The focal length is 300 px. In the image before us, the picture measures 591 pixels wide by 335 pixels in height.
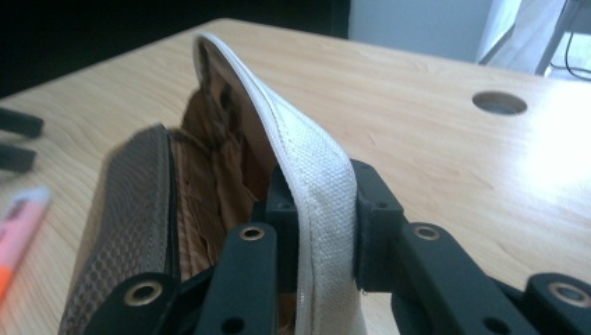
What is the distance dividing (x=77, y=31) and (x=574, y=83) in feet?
2.974

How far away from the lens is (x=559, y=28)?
4.532 ft

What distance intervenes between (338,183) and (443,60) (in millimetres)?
393

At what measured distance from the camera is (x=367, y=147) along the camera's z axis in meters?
0.276

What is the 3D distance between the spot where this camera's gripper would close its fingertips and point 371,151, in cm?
17.1

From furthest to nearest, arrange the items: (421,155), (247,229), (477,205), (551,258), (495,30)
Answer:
(495,30), (421,155), (477,205), (551,258), (247,229)

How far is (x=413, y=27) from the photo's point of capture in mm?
1654

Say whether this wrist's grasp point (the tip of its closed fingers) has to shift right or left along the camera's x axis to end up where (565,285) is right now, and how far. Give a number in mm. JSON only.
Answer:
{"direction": "right", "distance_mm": 41}

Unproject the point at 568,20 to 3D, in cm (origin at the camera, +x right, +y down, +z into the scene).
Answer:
(121.6, -65.4, 134.5)

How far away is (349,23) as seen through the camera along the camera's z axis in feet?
6.135

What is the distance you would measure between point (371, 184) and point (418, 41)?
186.2 centimetres

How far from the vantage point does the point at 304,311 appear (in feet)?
0.253

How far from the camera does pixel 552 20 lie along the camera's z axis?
2.153m

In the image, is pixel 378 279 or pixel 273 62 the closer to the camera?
pixel 378 279

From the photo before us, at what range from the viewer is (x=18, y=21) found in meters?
0.611

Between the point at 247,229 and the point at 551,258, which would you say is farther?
the point at 551,258

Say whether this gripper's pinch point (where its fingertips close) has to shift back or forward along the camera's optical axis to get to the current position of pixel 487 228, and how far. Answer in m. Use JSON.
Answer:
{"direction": "forward", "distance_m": 0.088}

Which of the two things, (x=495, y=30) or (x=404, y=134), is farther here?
(x=495, y=30)

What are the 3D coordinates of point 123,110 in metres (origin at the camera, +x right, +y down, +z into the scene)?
(-0.212, -0.069, 0.373)

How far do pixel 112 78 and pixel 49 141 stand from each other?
15.8 cm

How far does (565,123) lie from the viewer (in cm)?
27.9

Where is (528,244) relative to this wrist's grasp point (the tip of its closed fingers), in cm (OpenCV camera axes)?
(13.8, 4.2, 7.7)

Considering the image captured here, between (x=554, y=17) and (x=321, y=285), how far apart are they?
9.928 ft

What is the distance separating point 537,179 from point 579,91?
169 mm

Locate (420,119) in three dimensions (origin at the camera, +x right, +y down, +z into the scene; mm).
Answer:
(126, -48, 303)

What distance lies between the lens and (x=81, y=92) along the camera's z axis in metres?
0.425

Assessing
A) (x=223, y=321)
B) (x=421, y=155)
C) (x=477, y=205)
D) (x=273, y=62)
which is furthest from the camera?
(x=273, y=62)
